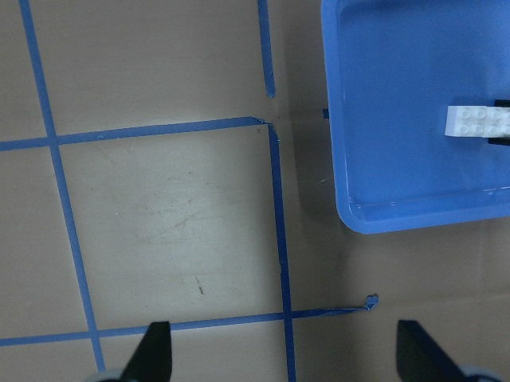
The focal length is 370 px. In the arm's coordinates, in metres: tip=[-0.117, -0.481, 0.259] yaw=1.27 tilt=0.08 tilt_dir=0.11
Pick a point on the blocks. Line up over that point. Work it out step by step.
Blocks: pixel (475, 121)
Where the gripper would land: (262, 200)
Gap right in the image ~ 0.225 m
Gap up in the image ~ 0.084 m
Image right, in the arm's axes = (cos(yaw), sin(yaw)) = (cos(1.27), sin(1.27)) = (0.296, 0.955)
Image up, in the arm's axes = (-sin(yaw), cos(yaw)) = (-0.955, 0.296)
Move = gap right * image right + gap up * image up = 0.225 * (0.296, 0.955) + 0.084 * (-0.955, 0.296) = (-0.014, 0.240) m
New position = tip + move = (-0.117, -0.481) + (-0.014, 0.240) = (-0.131, -0.241) m
Length of the move = sqrt((-0.014)**2 + 0.240**2) = 0.240 m
Lined up before moving (within 0.02 m)? 0.240 >= 0.02, so no
